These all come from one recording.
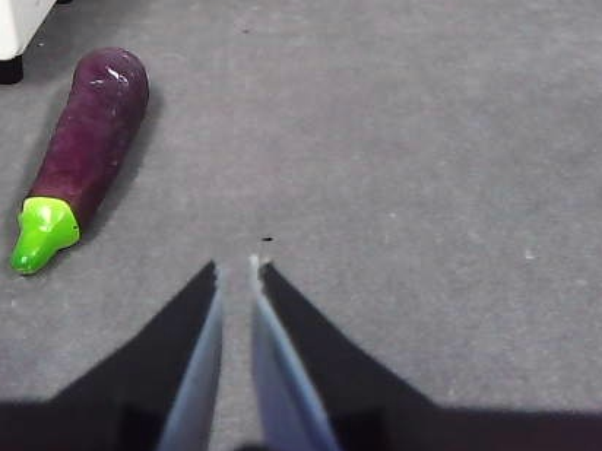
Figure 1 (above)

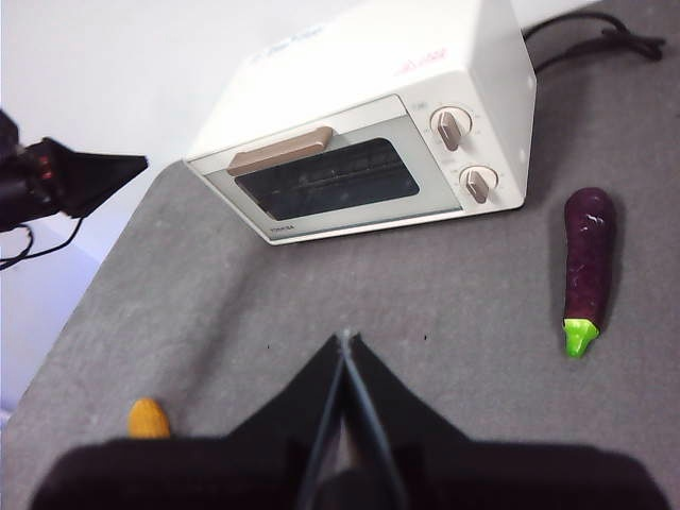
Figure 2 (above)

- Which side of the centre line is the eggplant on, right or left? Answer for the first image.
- left
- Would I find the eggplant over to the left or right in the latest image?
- right
